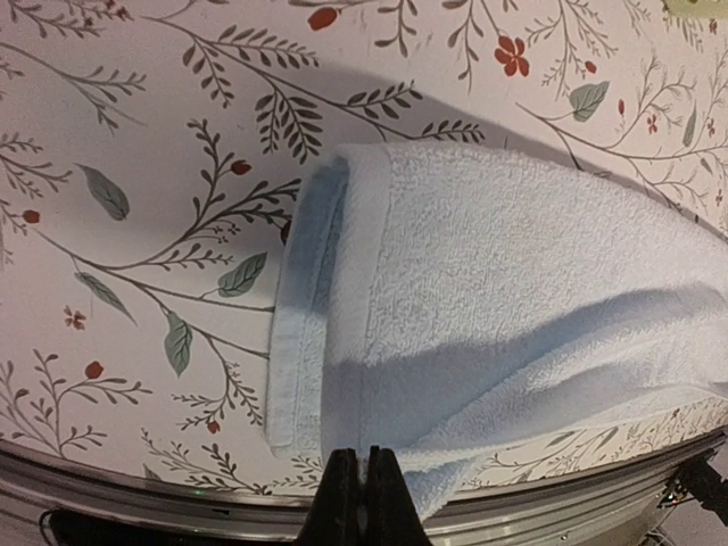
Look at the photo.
Looking at point (143,460) and point (411,115), the one further back is point (143,460).
The camera sees point (66,410) at a depth of 0.141 m.
The camera sees point (73,142) at a depth of 0.107 m.
